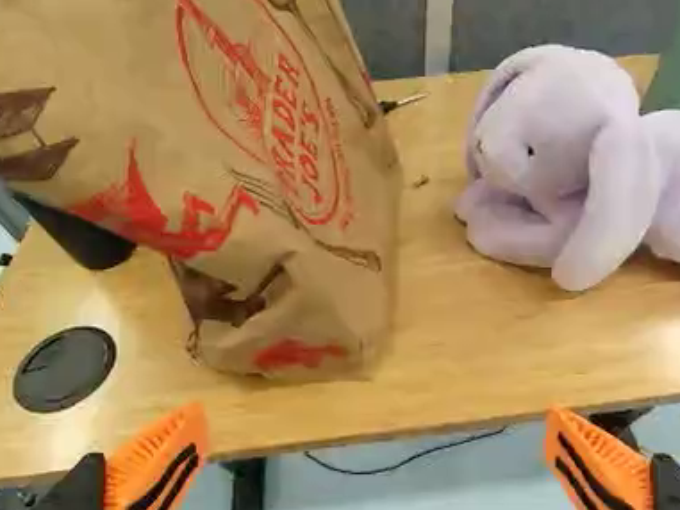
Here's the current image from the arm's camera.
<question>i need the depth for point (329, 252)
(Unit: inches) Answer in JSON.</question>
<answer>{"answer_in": 13.6}</answer>
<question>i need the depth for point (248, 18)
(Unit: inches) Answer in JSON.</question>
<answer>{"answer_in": 14.1}</answer>
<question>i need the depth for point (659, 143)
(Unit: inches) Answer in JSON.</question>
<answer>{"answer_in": 14.1}</answer>
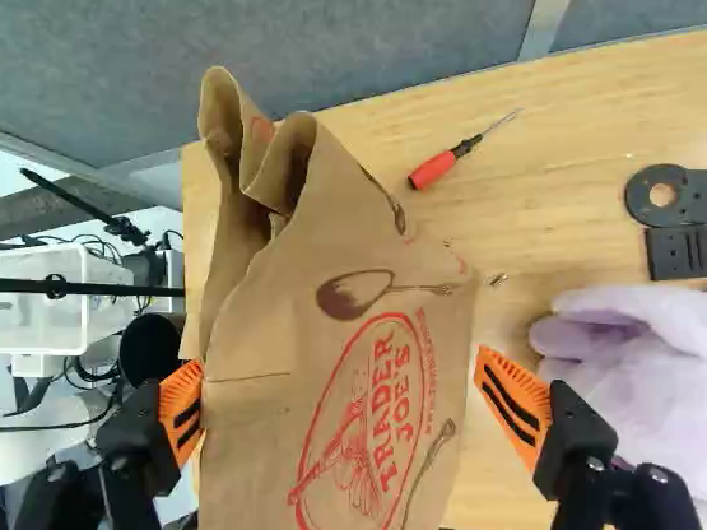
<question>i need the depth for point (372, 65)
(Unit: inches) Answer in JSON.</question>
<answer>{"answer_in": 18.3}</answer>
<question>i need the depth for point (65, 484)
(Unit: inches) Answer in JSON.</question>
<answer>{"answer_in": 3.6}</answer>
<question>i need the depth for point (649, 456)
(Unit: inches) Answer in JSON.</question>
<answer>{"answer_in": 7.9}</answer>
